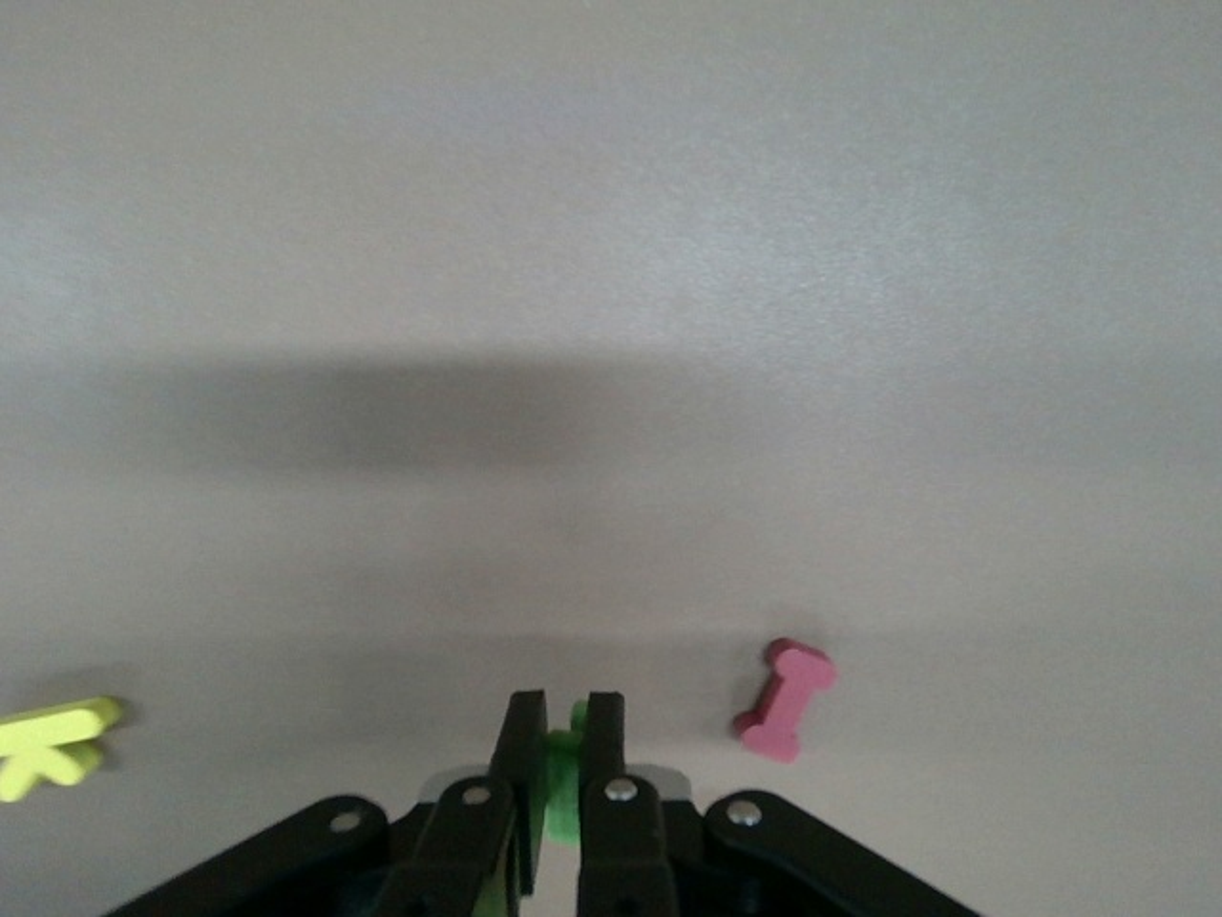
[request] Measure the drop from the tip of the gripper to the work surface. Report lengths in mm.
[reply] The tips are 38 mm up.
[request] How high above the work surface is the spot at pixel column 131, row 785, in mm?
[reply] It's 0 mm up.
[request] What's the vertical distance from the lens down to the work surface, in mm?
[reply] It's 189 mm up.
